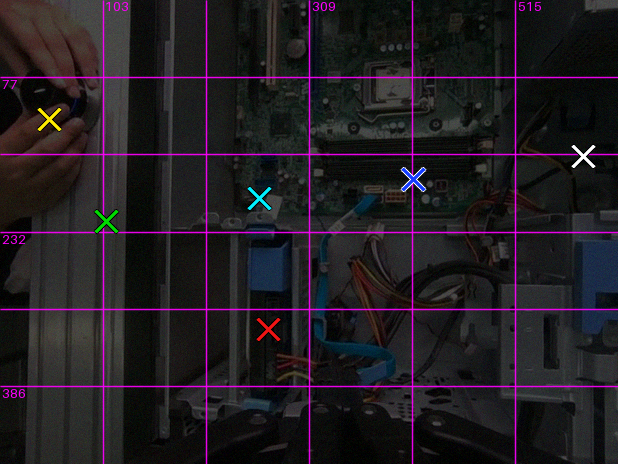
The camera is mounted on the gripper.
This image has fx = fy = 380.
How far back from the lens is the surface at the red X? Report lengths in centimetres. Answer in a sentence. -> The surface at the red X sits 23.8 cm from the camera.
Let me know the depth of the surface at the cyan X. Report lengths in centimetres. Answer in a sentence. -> From where the picture was taken, the surface at the cyan X is about 38.4 cm away.
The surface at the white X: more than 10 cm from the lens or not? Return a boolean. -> True
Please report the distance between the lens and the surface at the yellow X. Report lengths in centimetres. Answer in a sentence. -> The surface at the yellow X appears at a camera distance of 39.7 cm.
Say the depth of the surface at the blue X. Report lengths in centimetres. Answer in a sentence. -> From the lens, the surface at the blue X is about 35.1 cm away.
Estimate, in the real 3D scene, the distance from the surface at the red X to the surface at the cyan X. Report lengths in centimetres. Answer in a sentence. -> The surface at the cyan X lies at a distance from the surface at the red X of about 17.6 cm.
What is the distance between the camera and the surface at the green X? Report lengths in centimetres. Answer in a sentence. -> The surface at the green X sits 44.0 cm from the camera.
